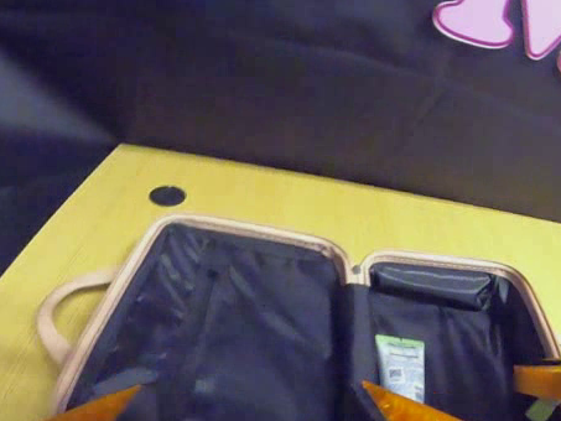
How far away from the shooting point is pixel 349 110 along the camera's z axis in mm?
522

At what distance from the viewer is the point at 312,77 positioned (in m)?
0.48

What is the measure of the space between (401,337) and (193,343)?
21.9 centimetres

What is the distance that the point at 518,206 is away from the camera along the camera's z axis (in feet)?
2.07

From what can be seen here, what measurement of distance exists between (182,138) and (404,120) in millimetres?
335

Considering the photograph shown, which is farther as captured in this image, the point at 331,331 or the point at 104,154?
the point at 104,154

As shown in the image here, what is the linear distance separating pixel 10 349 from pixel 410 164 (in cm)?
59.5

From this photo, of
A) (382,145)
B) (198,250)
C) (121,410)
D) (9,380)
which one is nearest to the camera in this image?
(121,410)

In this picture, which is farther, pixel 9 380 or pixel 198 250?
pixel 198 250

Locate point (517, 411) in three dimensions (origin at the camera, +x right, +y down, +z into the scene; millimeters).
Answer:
(252, 236, 310)

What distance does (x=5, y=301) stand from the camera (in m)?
0.35

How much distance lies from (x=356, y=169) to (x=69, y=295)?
0.45m

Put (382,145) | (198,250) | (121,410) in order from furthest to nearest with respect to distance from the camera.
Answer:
(382,145) → (198,250) → (121,410)

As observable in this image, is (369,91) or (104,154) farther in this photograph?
(104,154)

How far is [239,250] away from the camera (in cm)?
43.3

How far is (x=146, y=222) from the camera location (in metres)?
0.52

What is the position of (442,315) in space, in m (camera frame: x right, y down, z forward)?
(0.194, 0.140, 0.429)

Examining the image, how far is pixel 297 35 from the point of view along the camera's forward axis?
435 millimetres

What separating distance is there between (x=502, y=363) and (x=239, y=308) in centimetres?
30.8

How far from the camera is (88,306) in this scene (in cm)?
37.8

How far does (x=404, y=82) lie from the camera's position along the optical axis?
0.48 meters

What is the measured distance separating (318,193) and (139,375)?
17.25 inches

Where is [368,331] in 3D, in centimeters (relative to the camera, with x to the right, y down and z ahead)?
(8.3, 12.7, 34.8)
